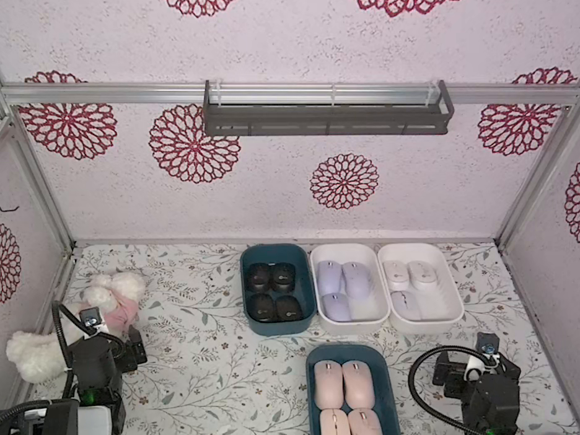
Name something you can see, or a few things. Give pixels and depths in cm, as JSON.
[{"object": "black mouse", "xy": [256, 275], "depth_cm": 113.2}, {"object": "large purple mouse bottom", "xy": [359, 277], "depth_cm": 112.3}]
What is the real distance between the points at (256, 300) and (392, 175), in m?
0.452
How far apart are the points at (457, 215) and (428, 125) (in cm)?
38.2
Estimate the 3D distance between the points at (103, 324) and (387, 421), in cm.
56.3
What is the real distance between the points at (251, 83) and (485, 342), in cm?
66.2
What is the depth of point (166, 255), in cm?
121.8
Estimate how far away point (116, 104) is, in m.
0.980
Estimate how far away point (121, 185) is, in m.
1.140
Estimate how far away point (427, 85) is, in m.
0.939
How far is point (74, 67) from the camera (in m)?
0.915
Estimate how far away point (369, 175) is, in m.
1.135
